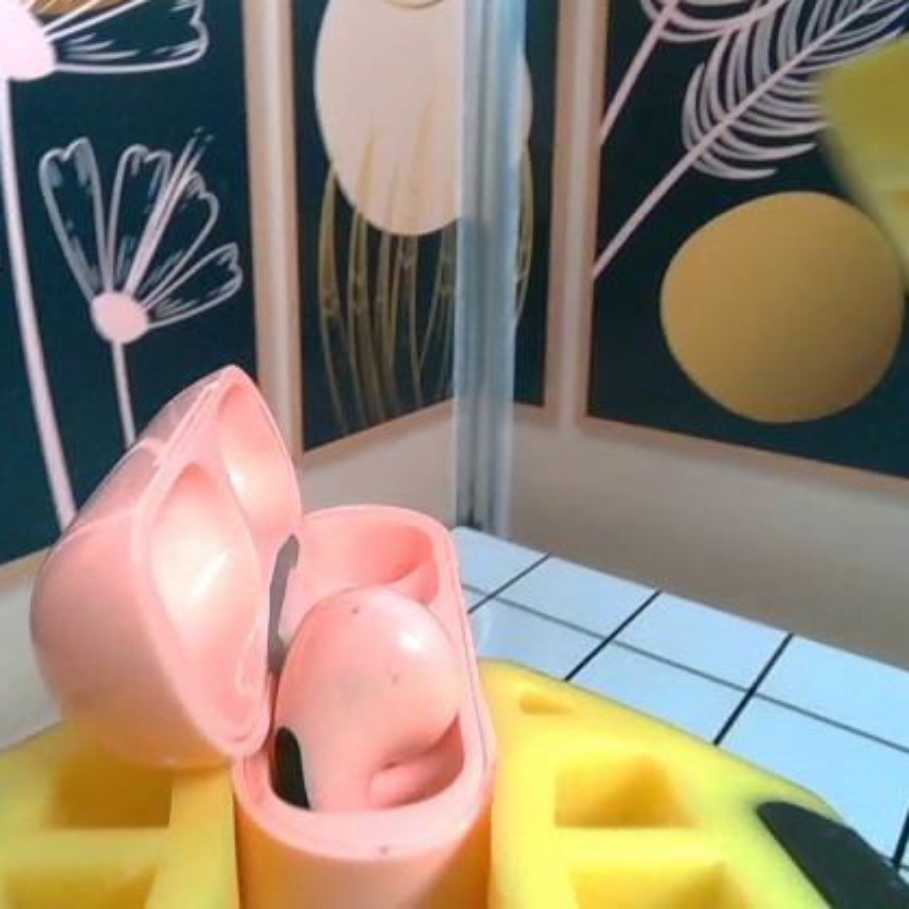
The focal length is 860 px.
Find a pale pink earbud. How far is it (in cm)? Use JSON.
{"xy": [368, 696], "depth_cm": 6.6}
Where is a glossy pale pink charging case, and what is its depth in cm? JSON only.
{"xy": [151, 594], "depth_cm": 5.9}
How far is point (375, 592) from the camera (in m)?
0.07
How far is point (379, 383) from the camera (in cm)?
74.8
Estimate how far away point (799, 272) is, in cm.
65.0
